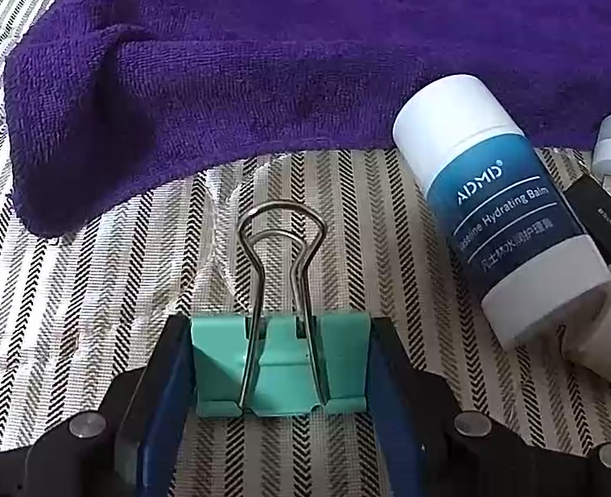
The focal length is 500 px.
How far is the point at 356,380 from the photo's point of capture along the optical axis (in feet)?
0.378

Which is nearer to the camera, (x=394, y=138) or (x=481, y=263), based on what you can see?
(x=481, y=263)

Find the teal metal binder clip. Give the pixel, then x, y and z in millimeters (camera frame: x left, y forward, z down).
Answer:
[282, 368], at (5, 115, 29)

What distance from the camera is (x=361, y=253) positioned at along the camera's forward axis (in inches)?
5.63

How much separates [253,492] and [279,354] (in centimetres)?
3.4

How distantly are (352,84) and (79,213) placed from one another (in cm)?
9.0

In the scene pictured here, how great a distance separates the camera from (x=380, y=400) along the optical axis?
0.333 ft

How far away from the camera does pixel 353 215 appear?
0.489 ft

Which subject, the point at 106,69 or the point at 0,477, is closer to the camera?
the point at 0,477

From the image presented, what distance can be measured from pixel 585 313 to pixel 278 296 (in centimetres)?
8.4

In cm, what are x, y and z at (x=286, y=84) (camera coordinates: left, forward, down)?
(0.5, 13.8, -4.7)

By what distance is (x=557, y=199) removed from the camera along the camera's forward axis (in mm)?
119

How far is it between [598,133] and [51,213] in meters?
0.190

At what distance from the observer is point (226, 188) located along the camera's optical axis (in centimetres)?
15.2

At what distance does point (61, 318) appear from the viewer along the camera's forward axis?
0.125 meters

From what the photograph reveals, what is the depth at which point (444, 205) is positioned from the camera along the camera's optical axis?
132 millimetres

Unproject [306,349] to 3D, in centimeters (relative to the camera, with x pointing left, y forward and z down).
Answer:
(0.0, 11.6, 2.4)
